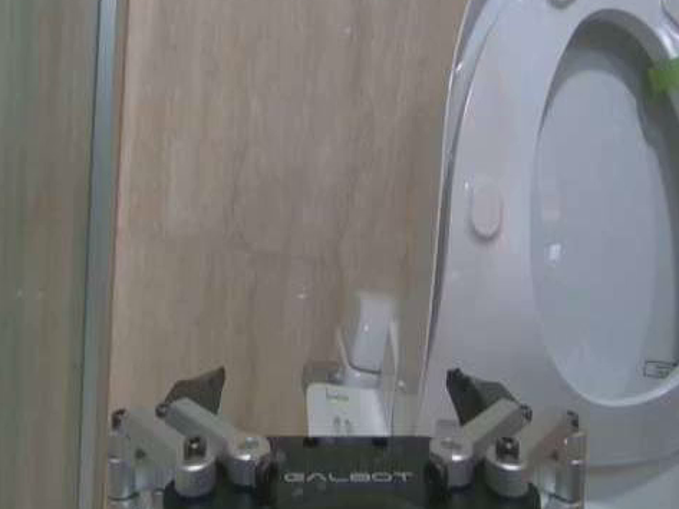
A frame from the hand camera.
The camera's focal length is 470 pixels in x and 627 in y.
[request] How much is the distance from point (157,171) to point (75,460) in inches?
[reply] About 13.6 inches.
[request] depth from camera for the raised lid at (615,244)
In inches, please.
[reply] Its depth is about 21.0 inches.
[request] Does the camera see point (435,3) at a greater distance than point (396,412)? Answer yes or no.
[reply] yes
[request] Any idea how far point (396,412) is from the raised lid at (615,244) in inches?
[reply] It's about 11.2 inches.
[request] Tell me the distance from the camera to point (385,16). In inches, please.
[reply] The camera is 28.5 inches from point (385,16).
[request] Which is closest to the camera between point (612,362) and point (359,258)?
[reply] Point (612,362) is the nearer one.
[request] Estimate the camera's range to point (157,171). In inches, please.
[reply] That's 28.2 inches.
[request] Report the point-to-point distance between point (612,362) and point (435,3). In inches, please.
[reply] approx 18.1 inches
